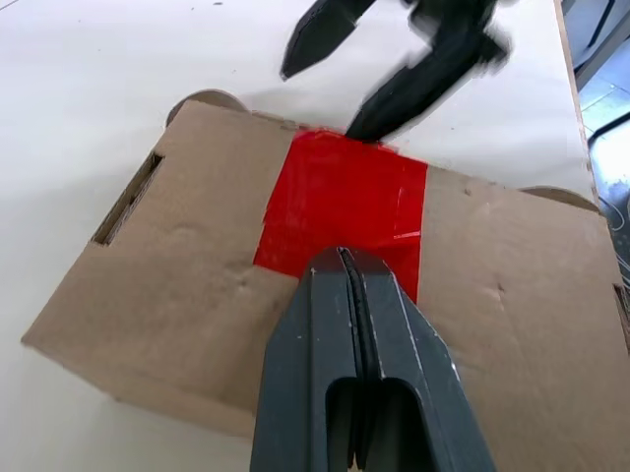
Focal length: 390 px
Question: I need to know which is nearer the camera, the red tape @ (345, 198) or the spot at pixel (414, 345). Tell me briefly.
Answer: Closer: the spot at pixel (414, 345)

Question: Tell me if the spot at pixel (248, 174) is nearer to the camera than 0.08 m. (Y/N)
Answer: N.

Question: how about the spot at pixel (396, 237), is it farther than 0.05 m from the camera
(Y/N)
Answer: Y.

Question: From where this photo was taken, how far away is the spot at pixel (530, 209)? Answer in a sentence.
Answer: That's 0.122 m.

Question: Determine whether the spot at pixel (350, 235) is positioned at a distance of less than 0.3 m from the camera. (Y/N)
Answer: Y.

Question: What's the z-distance of the spot at pixel (159, 154) from the camera? Tell me briefly.
Answer: About 0.118 m.

Question: Measure how far the red tape @ (345, 198) and the spot at pixel (248, 174) are from each other. Tell me briefly.
Answer: Close to 0.030 m.

Question: Estimate the real-world distance between the spot at pixel (471, 196) and the spot at pixel (350, 235). Tell me briefly.
Answer: Around 0.043 m.

